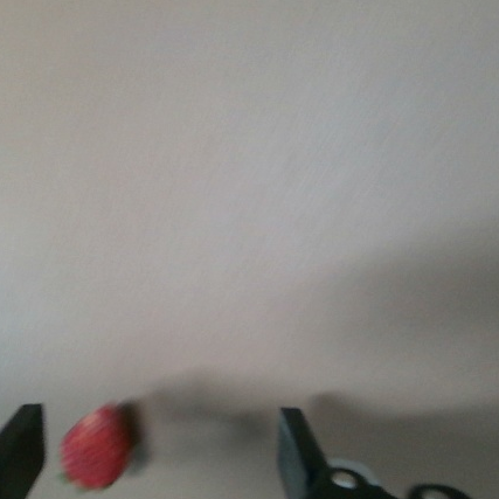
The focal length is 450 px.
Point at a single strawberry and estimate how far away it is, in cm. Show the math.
Location: (96, 448)
Opposite edges: (62, 468), (130, 434)
Apparent size = √((130 - 62)² + (468 - 434)²) = 76 px
Real size ≈ 3.4 cm
Depth = focal length × real size / apparent size = 450 × 3.4 / 76 = 20.1 cm
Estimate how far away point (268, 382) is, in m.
0.187
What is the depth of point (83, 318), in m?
0.231
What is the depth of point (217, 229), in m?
0.191
